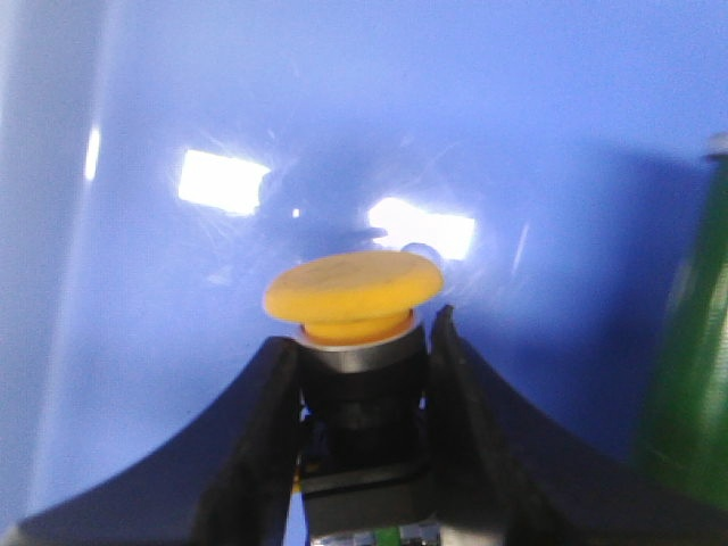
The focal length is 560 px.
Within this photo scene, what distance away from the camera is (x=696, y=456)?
0.392ft

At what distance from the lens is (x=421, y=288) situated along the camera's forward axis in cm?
11.4

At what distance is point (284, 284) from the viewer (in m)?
0.12

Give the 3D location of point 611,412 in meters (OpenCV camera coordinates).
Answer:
(0.081, 0.053, 0.186)

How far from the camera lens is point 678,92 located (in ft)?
0.56

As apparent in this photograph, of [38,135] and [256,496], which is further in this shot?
[38,135]

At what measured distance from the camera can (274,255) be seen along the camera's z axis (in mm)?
181

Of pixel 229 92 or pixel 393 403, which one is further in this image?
pixel 229 92

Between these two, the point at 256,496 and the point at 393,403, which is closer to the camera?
the point at 256,496

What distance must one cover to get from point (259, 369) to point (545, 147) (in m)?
0.12

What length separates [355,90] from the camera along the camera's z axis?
0.17m

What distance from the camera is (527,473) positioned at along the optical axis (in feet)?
0.21

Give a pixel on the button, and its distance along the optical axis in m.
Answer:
[354, 298], 0.107 m

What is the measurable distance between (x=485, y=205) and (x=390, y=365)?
8.7 cm

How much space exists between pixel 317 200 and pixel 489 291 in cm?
6.3

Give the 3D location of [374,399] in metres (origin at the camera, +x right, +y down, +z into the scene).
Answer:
(0.002, 0.029, 0.107)

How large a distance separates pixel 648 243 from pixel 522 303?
0.139ft

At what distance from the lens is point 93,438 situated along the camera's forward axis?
18.7 centimetres
